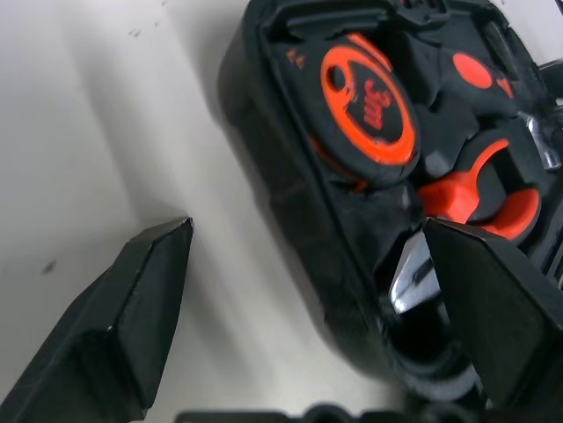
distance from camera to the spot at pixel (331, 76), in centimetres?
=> ~10.8 centimetres.
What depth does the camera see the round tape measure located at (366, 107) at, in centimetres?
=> ~11.3 centimetres.
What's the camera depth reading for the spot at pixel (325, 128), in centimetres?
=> ~10.0 centimetres.
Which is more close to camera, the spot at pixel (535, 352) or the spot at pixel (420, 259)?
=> The spot at pixel (535, 352).
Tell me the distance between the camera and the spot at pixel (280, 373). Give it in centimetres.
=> ~10.2 centimetres.
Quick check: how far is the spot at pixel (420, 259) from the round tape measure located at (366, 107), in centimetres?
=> ~5.2 centimetres.
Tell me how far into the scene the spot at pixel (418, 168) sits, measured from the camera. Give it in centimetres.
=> ~12.9 centimetres.
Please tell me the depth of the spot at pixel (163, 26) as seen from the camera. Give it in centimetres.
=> ~11.1 centimetres.
